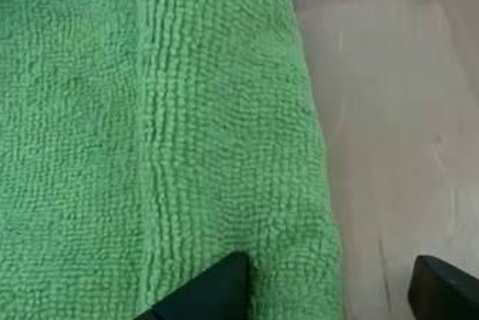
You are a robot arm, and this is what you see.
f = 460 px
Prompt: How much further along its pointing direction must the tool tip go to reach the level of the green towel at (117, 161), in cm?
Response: 2.4

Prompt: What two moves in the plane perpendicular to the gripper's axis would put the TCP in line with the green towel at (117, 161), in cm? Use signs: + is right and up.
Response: (-5.7, 2.2)

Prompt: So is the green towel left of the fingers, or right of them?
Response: left

